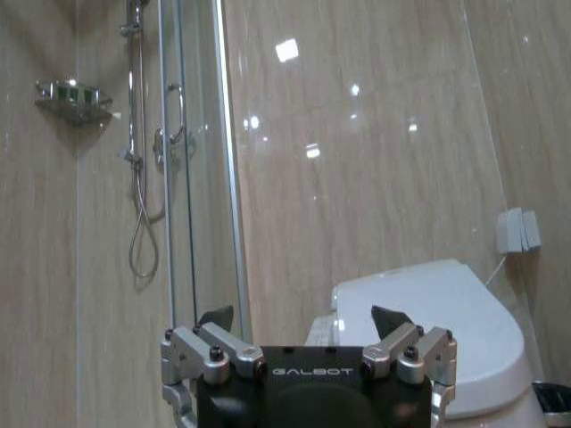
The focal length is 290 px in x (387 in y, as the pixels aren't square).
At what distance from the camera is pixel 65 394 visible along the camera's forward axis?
1.247 m

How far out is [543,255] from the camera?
0.892 metres

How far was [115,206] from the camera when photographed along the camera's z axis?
137.2 centimetres

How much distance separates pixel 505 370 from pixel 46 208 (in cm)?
163.0

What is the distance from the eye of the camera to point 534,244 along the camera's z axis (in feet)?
2.962

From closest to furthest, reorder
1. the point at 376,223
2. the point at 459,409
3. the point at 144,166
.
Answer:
1. the point at 459,409
2. the point at 376,223
3. the point at 144,166

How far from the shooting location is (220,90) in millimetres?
1304

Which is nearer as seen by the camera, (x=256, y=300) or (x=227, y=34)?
(x=256, y=300)

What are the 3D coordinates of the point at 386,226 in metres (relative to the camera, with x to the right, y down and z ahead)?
(0.389, 0.024, 1.133)

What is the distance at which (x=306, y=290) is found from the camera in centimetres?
115.5

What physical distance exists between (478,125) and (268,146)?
2.748 feet

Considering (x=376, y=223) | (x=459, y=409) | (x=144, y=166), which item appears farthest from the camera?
(x=144, y=166)

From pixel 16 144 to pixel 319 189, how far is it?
49.25 inches

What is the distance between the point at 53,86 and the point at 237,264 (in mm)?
1060

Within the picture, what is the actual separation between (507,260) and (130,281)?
1.510 meters

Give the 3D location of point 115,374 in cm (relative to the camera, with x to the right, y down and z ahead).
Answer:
(-74.0, 50.3, 125.0)

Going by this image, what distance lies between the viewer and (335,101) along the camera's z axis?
49.12 inches

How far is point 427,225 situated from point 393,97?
417 mm

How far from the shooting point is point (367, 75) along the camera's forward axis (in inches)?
48.67

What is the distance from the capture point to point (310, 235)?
118.5 cm

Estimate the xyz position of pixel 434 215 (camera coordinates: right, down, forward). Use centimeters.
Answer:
(56.4, -1.0, 110.5)

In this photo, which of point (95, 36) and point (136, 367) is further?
point (95, 36)

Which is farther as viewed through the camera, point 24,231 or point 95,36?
point 95,36
